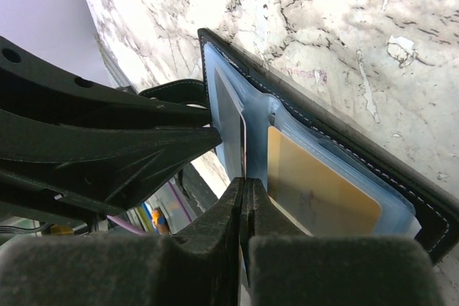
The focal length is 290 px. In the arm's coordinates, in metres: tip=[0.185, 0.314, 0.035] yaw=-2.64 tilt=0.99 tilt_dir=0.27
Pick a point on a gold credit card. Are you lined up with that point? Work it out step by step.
Gold credit card: at (334, 210)
Spot straight below the gripper: (282, 165)
Gap right in the picture ~ 0.048 m
Gap up in the picture ~ 0.021 m (as if seen from straight overhead; perspective puts the point's pixel below the landing spot)
Picture right, in the arm's axes = (cos(yaw), sin(yaw)) = (cos(-2.64), sin(-2.64)) = (-0.877, -0.481)
Picture up, in the arm's axes = (-sin(yaw), cos(yaw)) = (0.481, -0.877)
Move = gap right * picture right + gap up * picture up = 0.048 * (-0.877, -0.481) + 0.021 * (0.481, -0.877) = (-0.032, -0.042) m
New position = tip + move = (0.185, 0.314) + (-0.032, -0.042) = (0.153, 0.272) m
Distance to move = sqrt((-0.032)**2 + (-0.042)**2) = 0.053 m
Lined up (within 0.02 m)? 0.053 >= 0.02, so no
